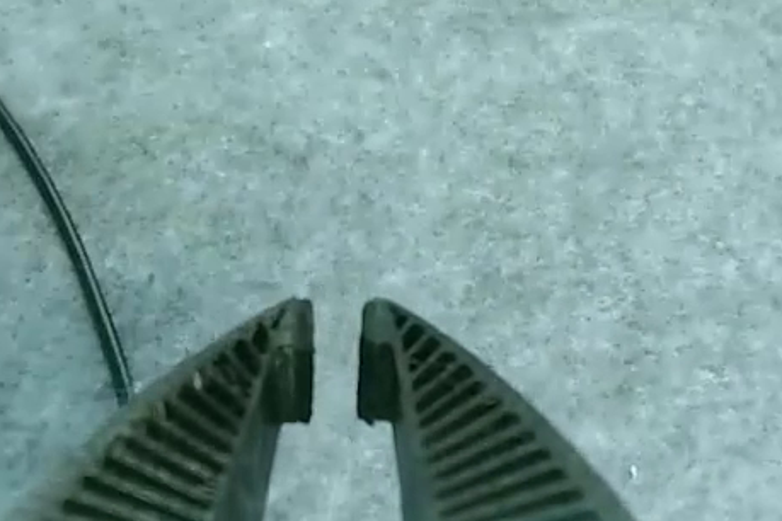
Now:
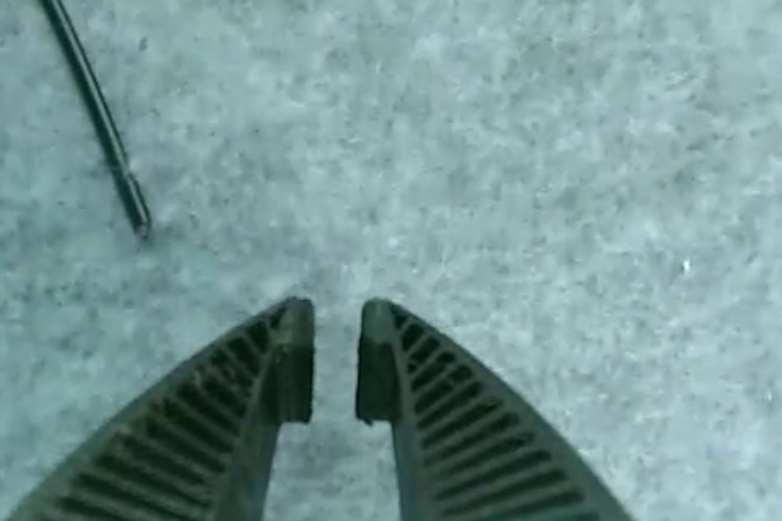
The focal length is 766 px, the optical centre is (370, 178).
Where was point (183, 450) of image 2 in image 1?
on the gripper
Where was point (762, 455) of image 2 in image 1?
out of view
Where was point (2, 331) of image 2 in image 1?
out of view
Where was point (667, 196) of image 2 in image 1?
[610, 408]
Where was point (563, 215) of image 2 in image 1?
hidden
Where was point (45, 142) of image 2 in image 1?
[57, 368]
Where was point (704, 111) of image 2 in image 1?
[635, 331]
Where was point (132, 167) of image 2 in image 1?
[133, 390]
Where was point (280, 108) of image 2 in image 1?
hidden
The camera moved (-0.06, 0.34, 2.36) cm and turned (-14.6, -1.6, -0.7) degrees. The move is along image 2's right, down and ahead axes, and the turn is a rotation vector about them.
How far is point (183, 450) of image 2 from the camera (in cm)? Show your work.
In image 1: it moves with the camera, so can't triangulate
Estimated depth ≈ 9.2 cm
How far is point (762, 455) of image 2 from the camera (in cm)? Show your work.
In image 1: out of view, so can't triangulate
Estimated depth ≈ 13.7 cm
